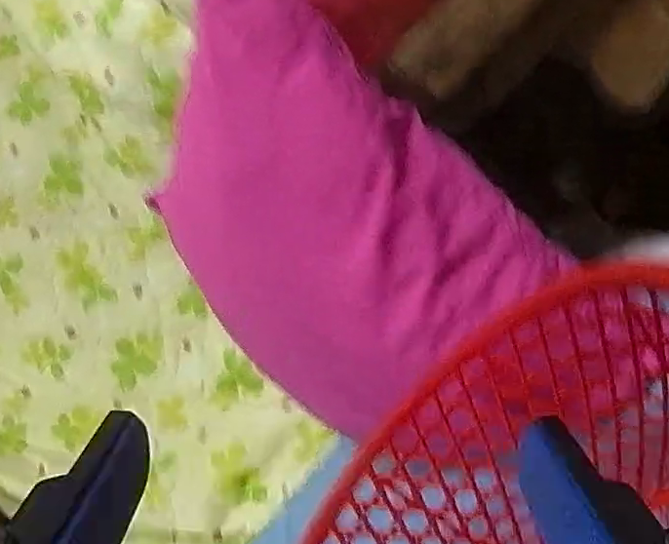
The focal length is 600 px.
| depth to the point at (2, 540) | 7.4 cm |
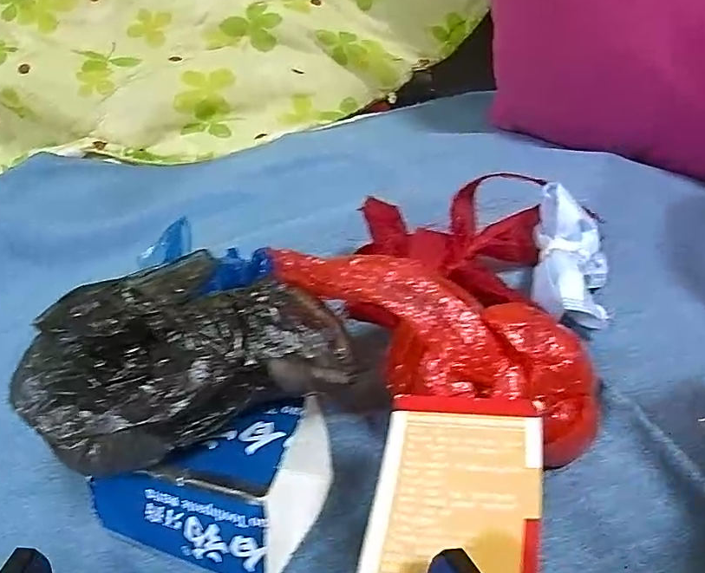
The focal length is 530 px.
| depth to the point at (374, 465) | 20.7 cm |
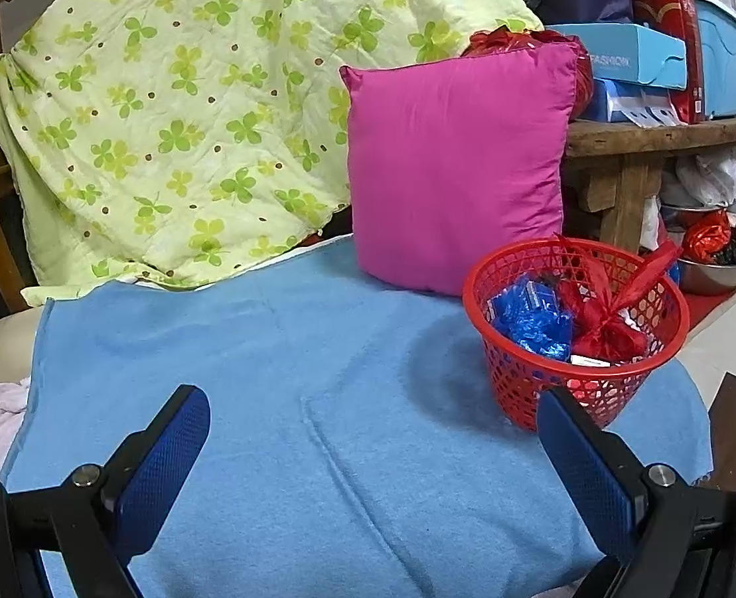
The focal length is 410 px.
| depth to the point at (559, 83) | 41.6 cm |
